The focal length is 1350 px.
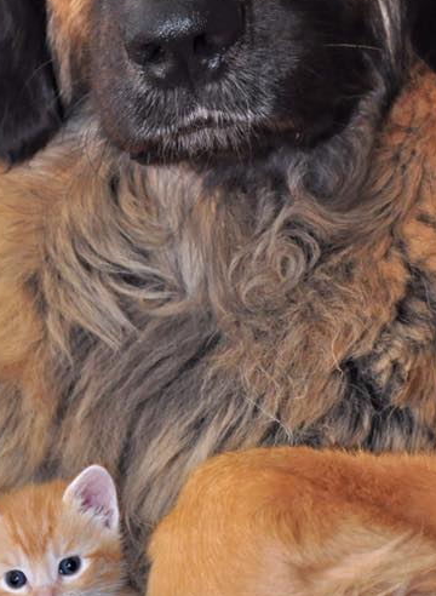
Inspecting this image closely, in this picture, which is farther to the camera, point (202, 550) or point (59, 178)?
point (59, 178)

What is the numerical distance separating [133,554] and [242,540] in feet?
1.15

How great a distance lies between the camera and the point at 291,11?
4.43 feet

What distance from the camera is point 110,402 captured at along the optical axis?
148 cm

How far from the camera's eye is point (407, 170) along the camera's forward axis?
1447 mm

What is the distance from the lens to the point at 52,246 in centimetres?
156

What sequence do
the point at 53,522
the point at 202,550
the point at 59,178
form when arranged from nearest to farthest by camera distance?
the point at 202,550, the point at 53,522, the point at 59,178

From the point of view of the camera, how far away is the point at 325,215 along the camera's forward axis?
148 cm

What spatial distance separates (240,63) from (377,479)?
0.43m

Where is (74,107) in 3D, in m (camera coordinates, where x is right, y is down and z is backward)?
(-0.17, -0.23, -1.63)

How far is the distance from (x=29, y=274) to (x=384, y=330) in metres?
0.43

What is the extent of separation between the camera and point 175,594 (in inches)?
45.4

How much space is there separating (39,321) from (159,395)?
6.6 inches

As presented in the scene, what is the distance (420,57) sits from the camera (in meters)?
1.48

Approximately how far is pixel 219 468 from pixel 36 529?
0.23 meters

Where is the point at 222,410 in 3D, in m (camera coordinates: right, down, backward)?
(0.00, 0.12, -1.44)

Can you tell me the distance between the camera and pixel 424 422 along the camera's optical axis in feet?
4.36

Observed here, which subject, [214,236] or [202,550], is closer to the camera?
[202,550]

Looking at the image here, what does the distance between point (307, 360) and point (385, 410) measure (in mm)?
101

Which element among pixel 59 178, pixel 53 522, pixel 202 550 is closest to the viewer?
pixel 202 550

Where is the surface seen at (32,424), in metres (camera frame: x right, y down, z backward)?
(-0.21, 0.14, -1.49)

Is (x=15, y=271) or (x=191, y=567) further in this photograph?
(x=15, y=271)

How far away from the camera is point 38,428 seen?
1.49 metres
